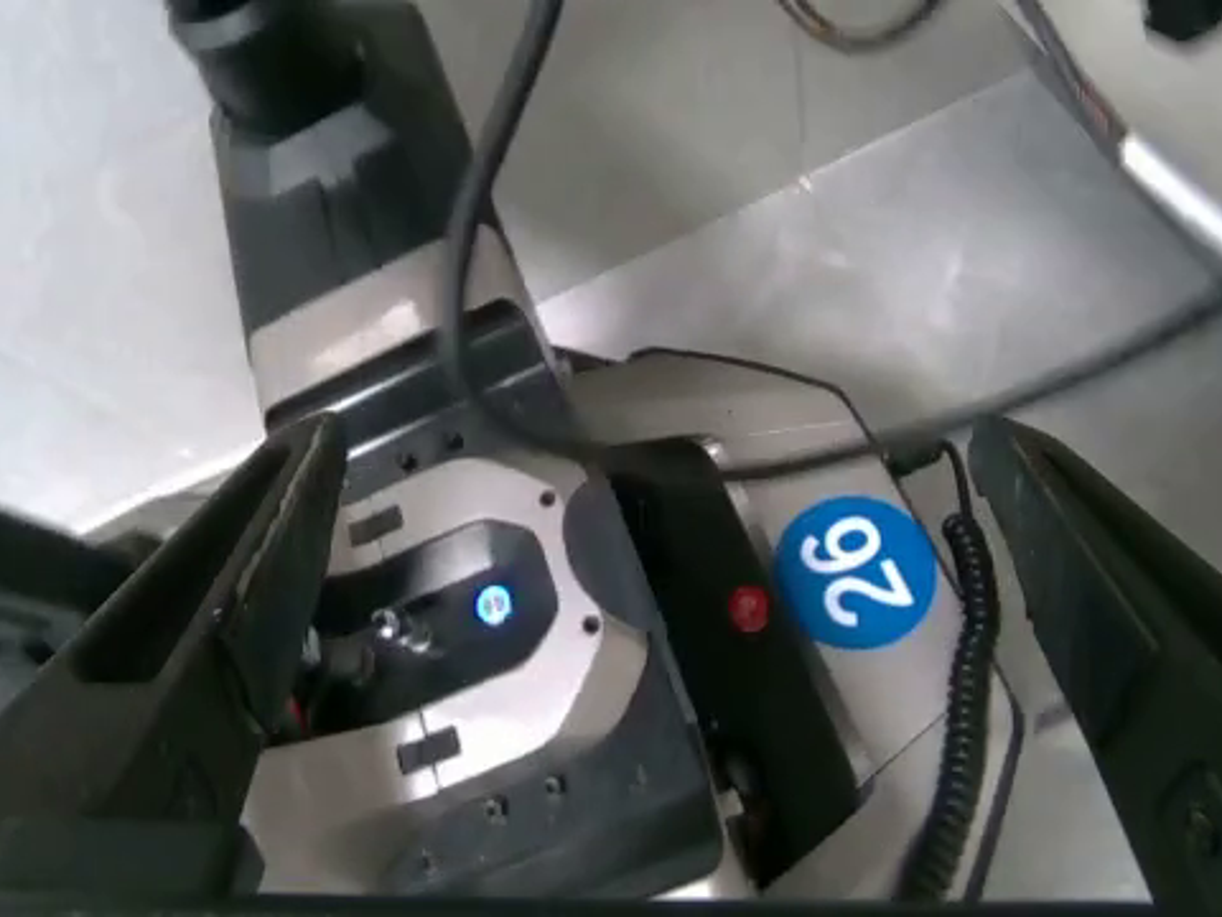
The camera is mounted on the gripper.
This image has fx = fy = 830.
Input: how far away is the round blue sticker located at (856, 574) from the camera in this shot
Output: It's about 51 cm away.
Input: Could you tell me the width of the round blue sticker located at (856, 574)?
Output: My estimate is 10 cm.
